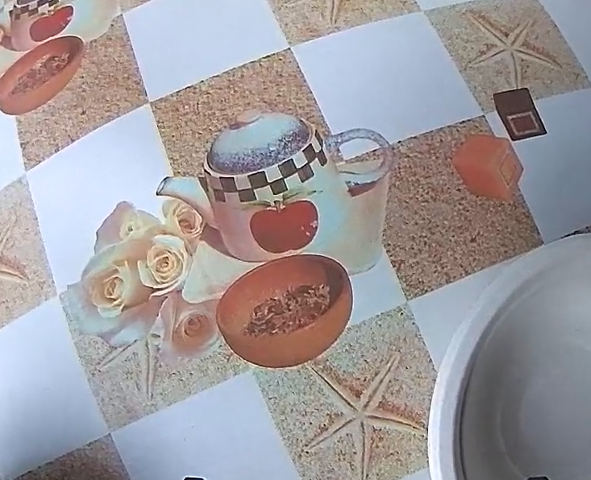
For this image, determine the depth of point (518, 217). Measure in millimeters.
roughly 194 mm
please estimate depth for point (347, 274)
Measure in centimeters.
roughly 19.1 cm
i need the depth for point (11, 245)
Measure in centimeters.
roughly 20.4 cm
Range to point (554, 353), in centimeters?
roughly 17.5 cm
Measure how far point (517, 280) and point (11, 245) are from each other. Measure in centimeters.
roughly 20.9 cm
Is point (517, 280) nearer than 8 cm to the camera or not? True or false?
false
